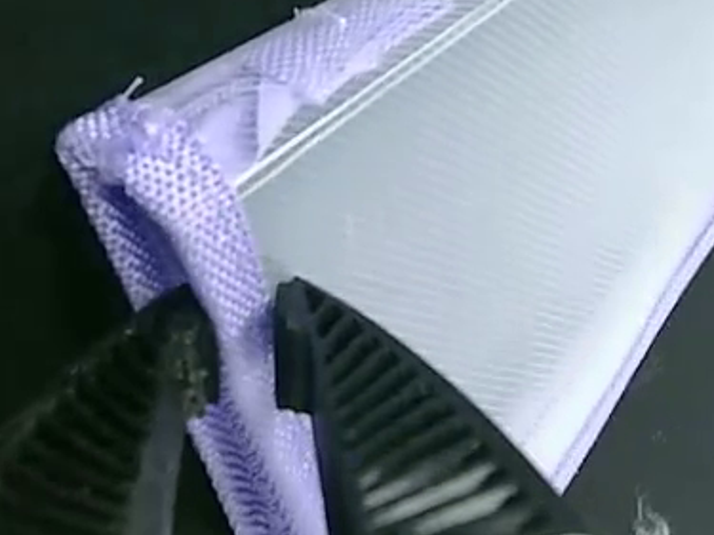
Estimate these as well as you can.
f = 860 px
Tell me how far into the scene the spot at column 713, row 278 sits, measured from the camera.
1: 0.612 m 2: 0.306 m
2

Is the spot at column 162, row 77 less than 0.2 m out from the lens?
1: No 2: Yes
2

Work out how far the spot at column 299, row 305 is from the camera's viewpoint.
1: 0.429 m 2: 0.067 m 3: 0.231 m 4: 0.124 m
4

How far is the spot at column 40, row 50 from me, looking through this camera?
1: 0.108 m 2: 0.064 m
1

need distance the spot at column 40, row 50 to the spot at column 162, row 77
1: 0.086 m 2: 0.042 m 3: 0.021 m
3

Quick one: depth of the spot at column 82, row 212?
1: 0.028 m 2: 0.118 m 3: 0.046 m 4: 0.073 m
2

